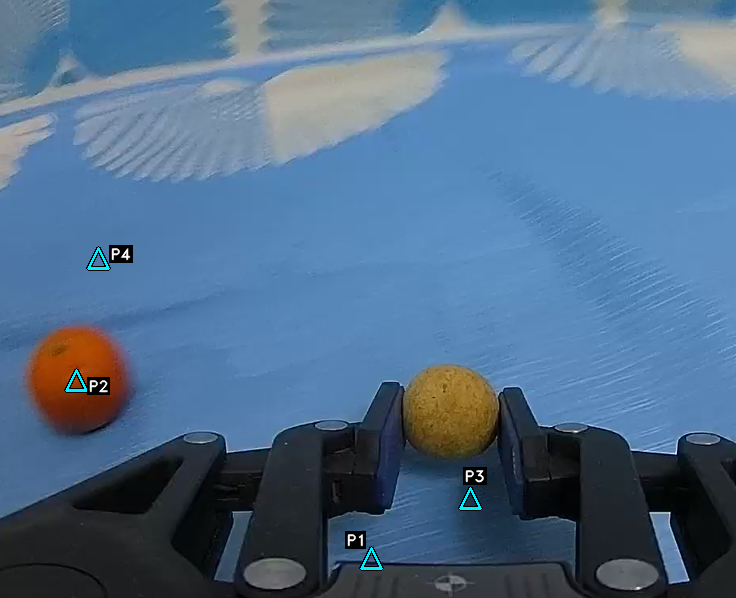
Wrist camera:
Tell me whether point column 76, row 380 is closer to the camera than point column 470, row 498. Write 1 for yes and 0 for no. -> 0
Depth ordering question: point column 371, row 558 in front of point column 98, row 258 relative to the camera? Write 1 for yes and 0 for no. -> 1
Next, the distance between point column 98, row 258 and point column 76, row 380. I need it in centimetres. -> 10.4 centimeters
